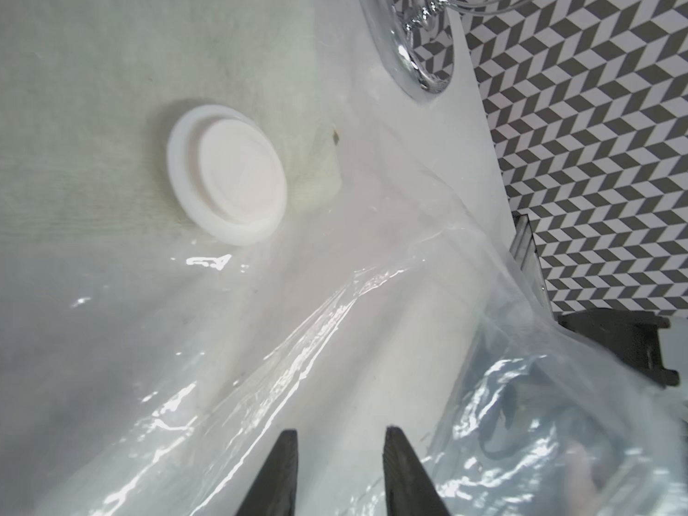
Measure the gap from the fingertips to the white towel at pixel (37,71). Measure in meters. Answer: ~0.134 meters
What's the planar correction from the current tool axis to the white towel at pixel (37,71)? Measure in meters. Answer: 0.086 meters to the left, then 0.092 meters up
